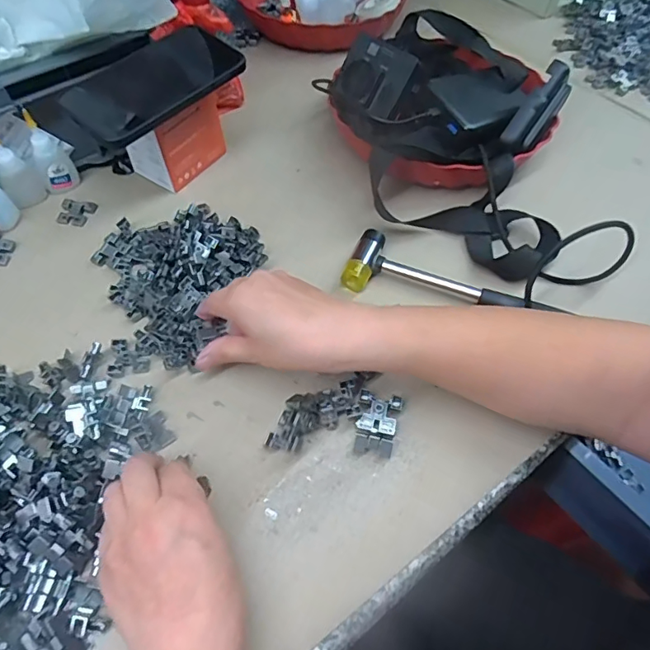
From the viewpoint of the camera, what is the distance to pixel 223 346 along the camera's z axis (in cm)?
37.3

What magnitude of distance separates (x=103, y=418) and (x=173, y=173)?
268 millimetres

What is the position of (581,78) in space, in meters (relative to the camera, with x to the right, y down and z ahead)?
(0.344, -0.330, 0.657)

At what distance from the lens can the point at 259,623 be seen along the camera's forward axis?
308 millimetres

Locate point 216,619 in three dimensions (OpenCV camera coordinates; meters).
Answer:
(-0.056, 0.152, 0.260)

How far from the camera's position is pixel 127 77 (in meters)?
0.492

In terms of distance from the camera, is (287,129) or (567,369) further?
(287,129)

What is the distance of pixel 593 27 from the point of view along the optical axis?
71.6 cm

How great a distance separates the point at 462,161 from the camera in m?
0.478

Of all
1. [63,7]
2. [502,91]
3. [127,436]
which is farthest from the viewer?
[502,91]

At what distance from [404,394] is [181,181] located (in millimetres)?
330

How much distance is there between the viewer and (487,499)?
0.348 m

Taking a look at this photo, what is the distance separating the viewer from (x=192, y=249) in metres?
0.446

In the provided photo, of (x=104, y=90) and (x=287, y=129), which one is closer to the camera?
(x=104, y=90)

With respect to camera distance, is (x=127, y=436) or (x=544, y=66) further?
(x=544, y=66)

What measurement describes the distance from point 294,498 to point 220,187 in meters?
0.346

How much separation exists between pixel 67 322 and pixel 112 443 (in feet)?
0.430

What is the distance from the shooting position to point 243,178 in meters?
0.558

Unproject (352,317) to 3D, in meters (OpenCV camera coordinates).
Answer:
(0.019, -0.005, 0.339)

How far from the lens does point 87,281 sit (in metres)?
0.454

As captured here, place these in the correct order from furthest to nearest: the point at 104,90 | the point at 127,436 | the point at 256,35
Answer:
the point at 256,35 → the point at 104,90 → the point at 127,436

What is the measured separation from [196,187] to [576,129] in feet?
1.479

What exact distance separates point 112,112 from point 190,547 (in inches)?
17.00
